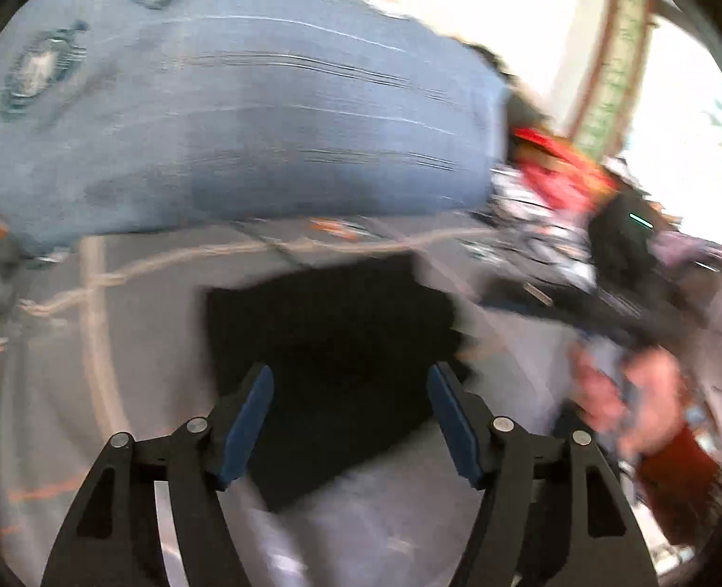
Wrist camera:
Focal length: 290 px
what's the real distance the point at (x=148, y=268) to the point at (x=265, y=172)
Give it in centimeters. Around 21.6 cm.
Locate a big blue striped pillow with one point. (x=252, y=115)
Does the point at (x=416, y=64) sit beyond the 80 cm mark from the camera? Nope
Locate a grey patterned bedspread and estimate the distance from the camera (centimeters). (x=129, y=359), 17.9 cm
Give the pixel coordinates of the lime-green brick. I can't find the lime-green brick in this picture.
